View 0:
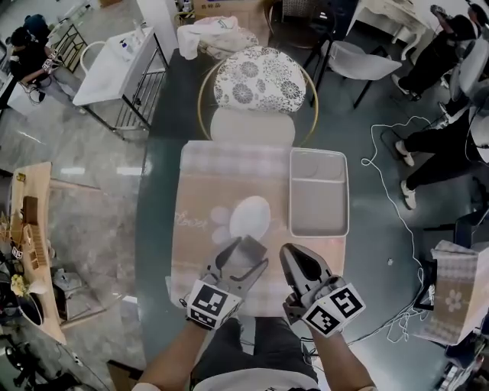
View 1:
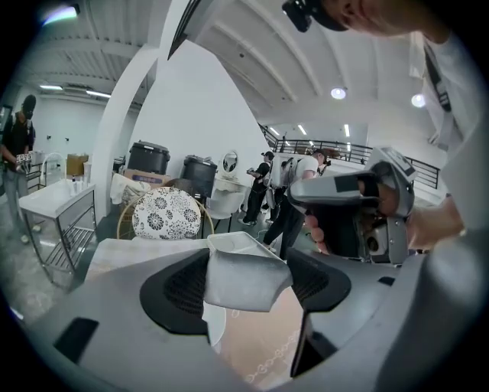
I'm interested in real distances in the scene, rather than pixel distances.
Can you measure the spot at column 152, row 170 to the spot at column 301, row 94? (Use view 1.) 23.7 ft
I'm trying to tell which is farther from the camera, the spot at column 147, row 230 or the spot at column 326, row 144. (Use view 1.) the spot at column 326, row 144
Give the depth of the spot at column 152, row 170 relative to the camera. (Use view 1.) 4.3 ft
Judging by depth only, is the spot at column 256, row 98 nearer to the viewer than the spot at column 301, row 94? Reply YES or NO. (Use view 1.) NO
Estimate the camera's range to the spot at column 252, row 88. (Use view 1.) 16.5 ft
